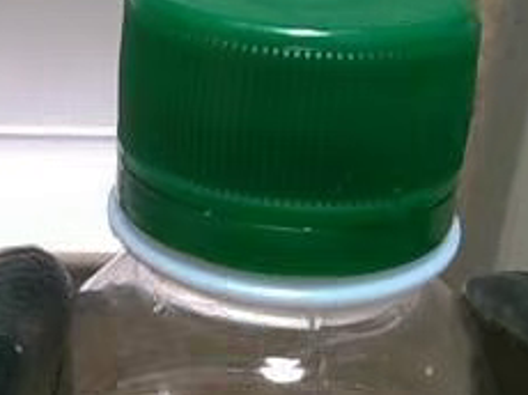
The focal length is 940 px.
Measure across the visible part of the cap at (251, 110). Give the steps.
True size: about 2.9 cm
Edge pixels: (117, 103), (470, 123)
Apparent size = sqrt((470 - 117)^2 + (123 - 103)^2) = 354 px
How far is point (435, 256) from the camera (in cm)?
8.2
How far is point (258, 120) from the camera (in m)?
0.07
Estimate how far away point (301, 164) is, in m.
0.07
